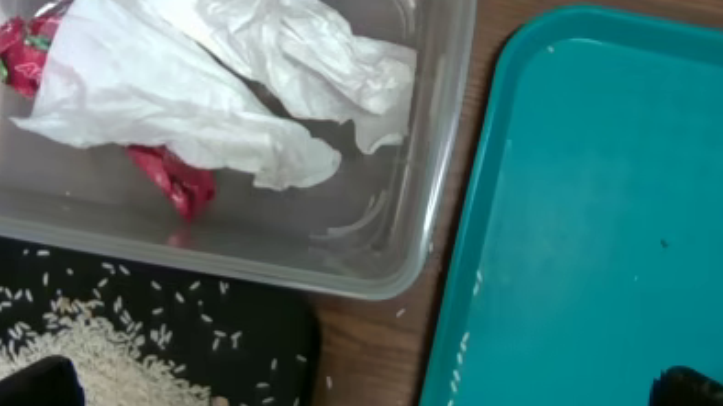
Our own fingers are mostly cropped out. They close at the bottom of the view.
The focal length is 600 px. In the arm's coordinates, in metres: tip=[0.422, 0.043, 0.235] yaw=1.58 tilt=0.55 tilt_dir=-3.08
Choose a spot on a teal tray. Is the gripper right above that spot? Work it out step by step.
Teal tray: at (711, 199)
Going straight down, the gripper lands at: (376, 300)
Offset right in the image ≈ 0.181 m
Offset up in the image ≈ 0.045 m
Image right, in the arm's axes = (cos(yaw), sin(yaw)) = (cos(1.58), sin(1.58)) = (-0.009, 1.000)
Image up, in the arm's axes = (-sin(yaw), cos(yaw)) = (-1.000, -0.009)
Move = offset right · image right + offset up · image up = 0.181 · (-0.009, 1.000) + 0.045 · (-1.000, -0.009) = (-0.047, 0.181) m
Target = tip + move = (0.422, 0.043) + (-0.047, 0.181) = (0.375, 0.224) m
Length of the move = √((-0.047)² + 0.181²) = 0.187 m
Lined up (within 0.02 m)? 0.187 ≥ 0.02, so no
